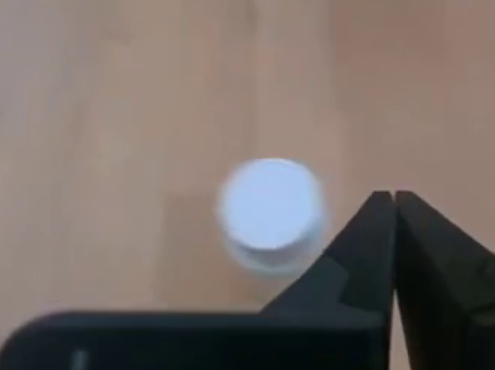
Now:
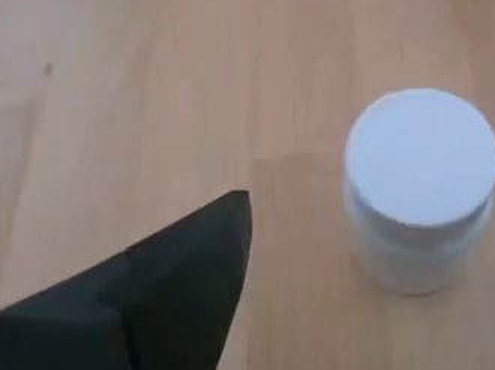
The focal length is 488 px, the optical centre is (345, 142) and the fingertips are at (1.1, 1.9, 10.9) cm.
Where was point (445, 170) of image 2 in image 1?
[283, 213]
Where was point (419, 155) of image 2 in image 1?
[268, 203]
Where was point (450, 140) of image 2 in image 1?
[288, 194]
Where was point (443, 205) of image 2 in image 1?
[279, 236]
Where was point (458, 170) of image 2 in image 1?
[290, 213]
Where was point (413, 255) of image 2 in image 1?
[263, 269]
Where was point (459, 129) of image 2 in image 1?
[289, 190]
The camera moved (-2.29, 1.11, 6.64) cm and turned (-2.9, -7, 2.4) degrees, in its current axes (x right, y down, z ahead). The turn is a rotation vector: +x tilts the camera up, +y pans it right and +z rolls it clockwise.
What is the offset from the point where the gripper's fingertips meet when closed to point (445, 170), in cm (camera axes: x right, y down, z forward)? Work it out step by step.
Same point in image 1: (283, 213)
Lens distortion: small
Corrected for the turn = (283, 213) rotated by (2.9, 7, -2.4) degrees = (346, 189)
Parallax in x = 346 - 445 = -99 px
Pixels from centre = 346 - 345 = 1 px
Depth = (focal length · move right - pixels from centre · move ahead) / parallax = (488 · (-2.29) - 1 · 6.64) / (-99) = (-1117.52 - 6.64) / (-99) = -1124.16 / (-99) = 11.4 cm
Right of the camera = (x - centre x) · depth / focal length = (445 - 345) · 11.4 / 488 = 2.3 cm
Down from the camera = (y - centre y) · depth / focal length = (170 - 142) · 11.4 / 488 = 0.7 cm
Offset = (right, down, depth) - fingertips = (2.3, 0.7, 11.4) - (1.1, 1.9, 10.9) = (1.2, -1.2, 0.5) cm
Between the fingers? maybe
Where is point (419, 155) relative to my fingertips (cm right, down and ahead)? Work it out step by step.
Same point in image 1: (268, 203)
Lens distortion: small
Corrected for the turn = (268, 203) rotated by (2.9, 7, -2.4) degrees = (331, 179)
Parallax in x = 331 - 419 = -88 px
Pixels from centre = 331 - 345 = -14 px
Depth = (focal length · move right - pixels from centre · move ahead) / parallax = (488 · (-2.29) - (-14) · 6.64) / (-88) = (-1117.52 - (-92.96)) / (-88) = -1024.56 / (-88) = 11.6 cm
Right of the camera = (x - centre x) · depth / focal length = (419 - 345) · 11.6 / 488 = 1.8 cm
Down from the camera = (y - centre y) · depth / focal length = (155 - 142) · 11.6 / 488 = 0.3 cm
Offset = (right, down, depth) - fingertips = (1.8, 0.3, 11.6) - (1.1, 1.9, 10.9) = (0.7, -1.6, 0.7) cm
Between the fingers? maybe
